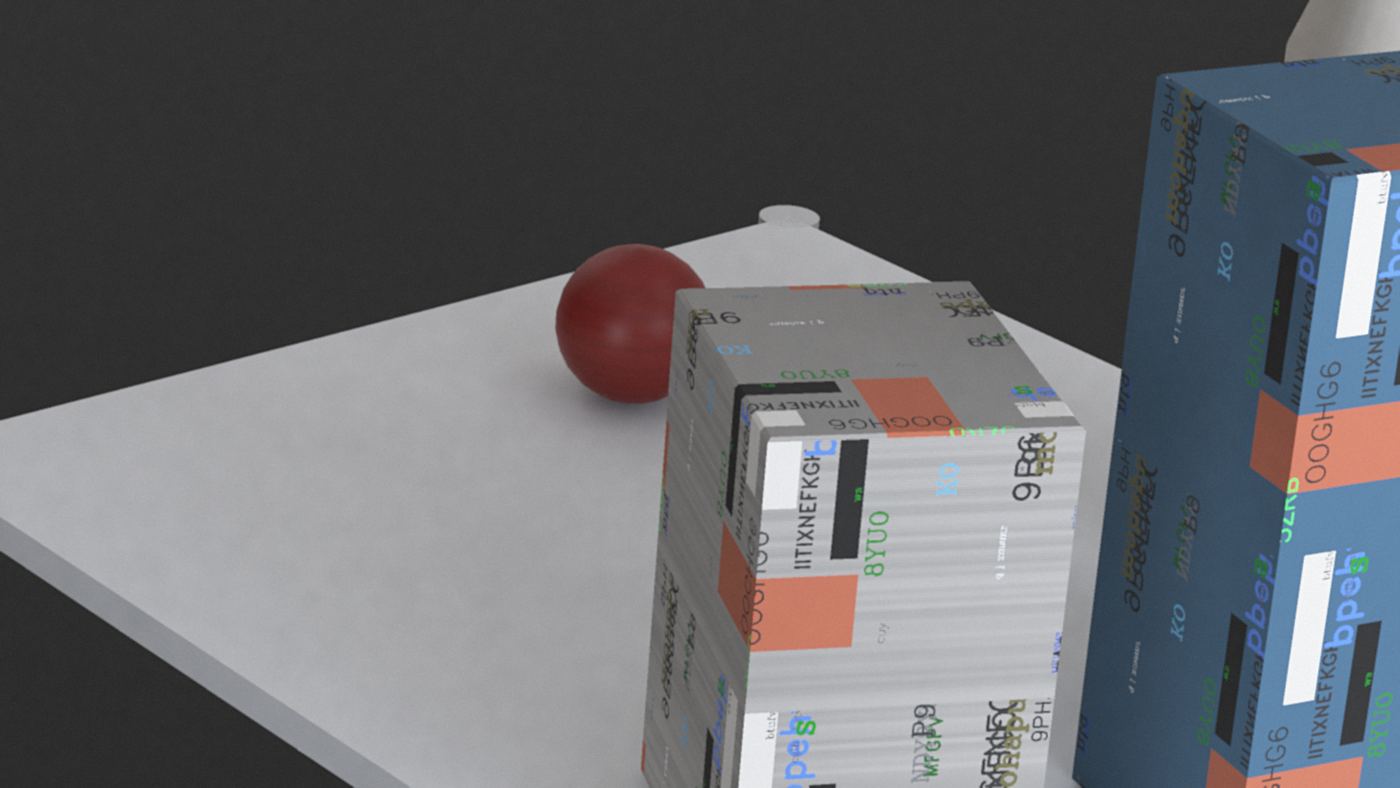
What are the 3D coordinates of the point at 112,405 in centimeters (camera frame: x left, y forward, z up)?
(15.5, 107.8, -0.3)

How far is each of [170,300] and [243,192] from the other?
20.6 cm

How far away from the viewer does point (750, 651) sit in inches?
32.24

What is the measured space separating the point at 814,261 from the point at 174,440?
231 mm

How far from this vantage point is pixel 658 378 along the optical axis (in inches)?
42.68

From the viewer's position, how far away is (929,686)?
832 mm

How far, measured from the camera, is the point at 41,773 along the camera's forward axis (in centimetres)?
209.4

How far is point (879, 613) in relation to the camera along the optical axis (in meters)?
0.82

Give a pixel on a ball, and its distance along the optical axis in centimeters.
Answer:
(623, 321), 107.7 centimeters

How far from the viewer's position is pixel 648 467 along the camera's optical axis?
1.07m

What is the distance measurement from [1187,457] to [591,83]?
228.6 centimetres

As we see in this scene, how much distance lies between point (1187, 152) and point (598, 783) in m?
0.19

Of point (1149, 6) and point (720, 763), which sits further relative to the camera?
point (1149, 6)

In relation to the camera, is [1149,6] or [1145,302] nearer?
[1145,302]

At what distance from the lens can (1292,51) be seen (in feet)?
3.20

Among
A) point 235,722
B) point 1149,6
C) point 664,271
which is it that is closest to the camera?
point 664,271

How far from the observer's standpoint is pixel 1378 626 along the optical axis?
0.86m

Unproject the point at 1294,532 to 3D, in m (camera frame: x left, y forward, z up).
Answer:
(-0.122, 0.838, -0.028)
